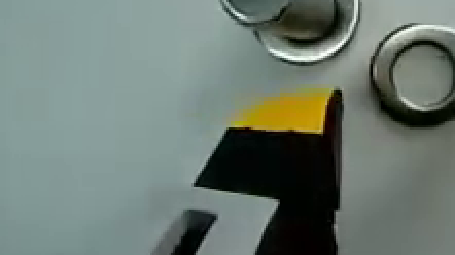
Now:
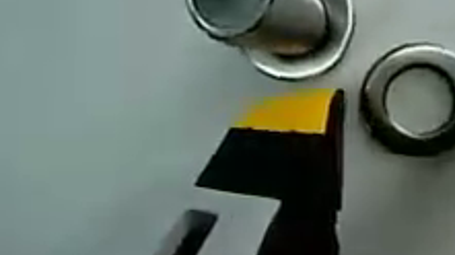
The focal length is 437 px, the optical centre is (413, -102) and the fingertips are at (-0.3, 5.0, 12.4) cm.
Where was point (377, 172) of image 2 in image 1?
[381, 150]
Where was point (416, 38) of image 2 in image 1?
[419, 18]
